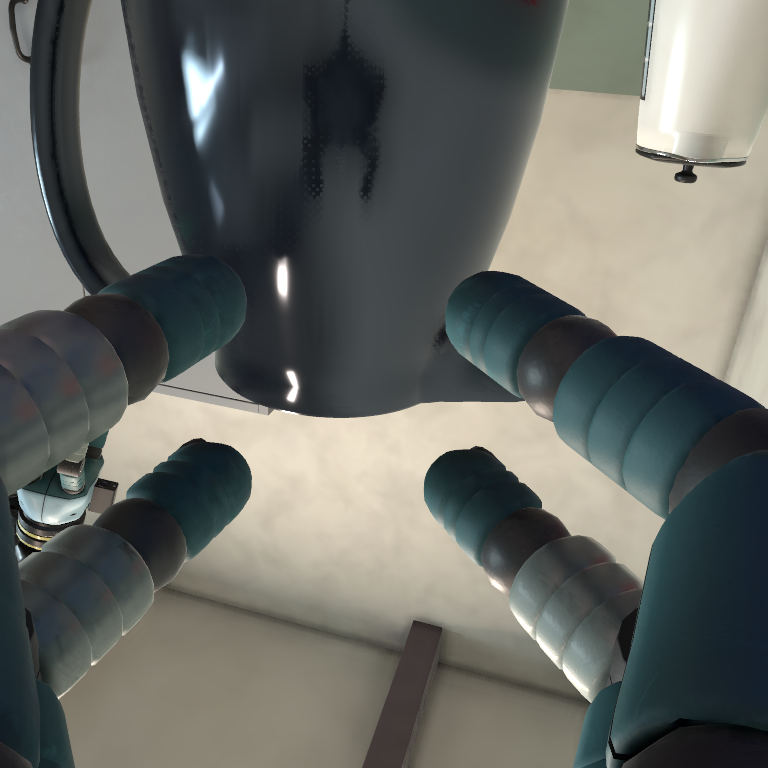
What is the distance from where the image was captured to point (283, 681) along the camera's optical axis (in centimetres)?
227.4

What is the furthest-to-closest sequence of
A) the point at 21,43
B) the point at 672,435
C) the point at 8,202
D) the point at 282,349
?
the point at 8,202 > the point at 21,43 > the point at 282,349 > the point at 672,435

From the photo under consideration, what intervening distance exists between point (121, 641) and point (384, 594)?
2.969 ft

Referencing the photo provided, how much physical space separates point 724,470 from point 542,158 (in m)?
1.681

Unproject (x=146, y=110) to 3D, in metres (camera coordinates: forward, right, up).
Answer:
(0.197, -0.066, 0.077)

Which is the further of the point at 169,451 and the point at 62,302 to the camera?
the point at 169,451

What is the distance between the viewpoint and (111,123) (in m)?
1.401

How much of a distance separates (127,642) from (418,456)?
1.209 meters

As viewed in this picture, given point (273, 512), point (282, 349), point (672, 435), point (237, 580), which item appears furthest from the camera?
point (237, 580)

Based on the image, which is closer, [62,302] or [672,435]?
[672,435]

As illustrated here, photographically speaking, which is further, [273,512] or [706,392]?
[273,512]

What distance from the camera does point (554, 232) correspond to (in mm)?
1691

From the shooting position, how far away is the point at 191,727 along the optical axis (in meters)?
2.105

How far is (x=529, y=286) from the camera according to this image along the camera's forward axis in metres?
0.110

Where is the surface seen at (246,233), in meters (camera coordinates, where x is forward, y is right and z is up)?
(0.192, -0.037, 0.041)

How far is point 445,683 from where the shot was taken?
2.306m

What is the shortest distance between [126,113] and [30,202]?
0.332 meters

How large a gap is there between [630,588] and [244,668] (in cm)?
243.1

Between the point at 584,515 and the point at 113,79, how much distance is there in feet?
5.181

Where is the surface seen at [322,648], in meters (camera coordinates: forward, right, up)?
(2.405, -0.210, -0.901)

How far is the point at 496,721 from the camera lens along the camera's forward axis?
218.9 cm

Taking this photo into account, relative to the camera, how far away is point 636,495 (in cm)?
8.7

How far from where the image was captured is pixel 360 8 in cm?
15.8
